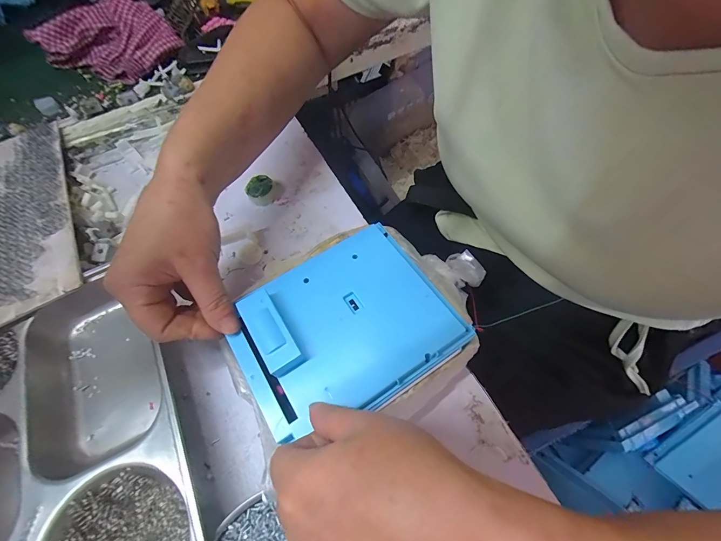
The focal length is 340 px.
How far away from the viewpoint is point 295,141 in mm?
428

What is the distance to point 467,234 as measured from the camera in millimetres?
378

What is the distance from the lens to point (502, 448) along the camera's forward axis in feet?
0.847

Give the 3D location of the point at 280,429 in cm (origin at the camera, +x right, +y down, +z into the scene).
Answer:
(-5.3, 10.6, 22.3)

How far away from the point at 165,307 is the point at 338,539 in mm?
179

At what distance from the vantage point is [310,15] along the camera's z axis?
29.8 cm

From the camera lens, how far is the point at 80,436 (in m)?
0.276

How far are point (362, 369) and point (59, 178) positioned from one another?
1.306ft

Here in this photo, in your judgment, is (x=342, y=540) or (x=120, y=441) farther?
(x=120, y=441)

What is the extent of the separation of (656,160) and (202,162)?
27.3 centimetres

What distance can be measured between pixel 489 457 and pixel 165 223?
286 millimetres

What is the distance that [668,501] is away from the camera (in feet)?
1.572

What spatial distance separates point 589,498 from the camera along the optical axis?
50.3 cm

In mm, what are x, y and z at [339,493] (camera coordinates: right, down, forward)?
(-9, 94, 142)

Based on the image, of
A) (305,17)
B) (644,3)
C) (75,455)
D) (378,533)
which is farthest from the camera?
(305,17)

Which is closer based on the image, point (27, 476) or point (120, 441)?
point (27, 476)

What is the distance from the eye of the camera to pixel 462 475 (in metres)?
0.136

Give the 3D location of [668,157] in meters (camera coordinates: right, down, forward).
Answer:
(0.152, -0.056, 0.166)

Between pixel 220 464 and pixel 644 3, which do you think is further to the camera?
pixel 220 464

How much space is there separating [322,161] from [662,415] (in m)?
0.601

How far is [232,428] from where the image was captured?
0.909 ft

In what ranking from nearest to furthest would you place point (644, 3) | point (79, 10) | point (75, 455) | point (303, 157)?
point (644, 3)
point (75, 455)
point (303, 157)
point (79, 10)

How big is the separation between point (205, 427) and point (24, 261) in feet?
0.765
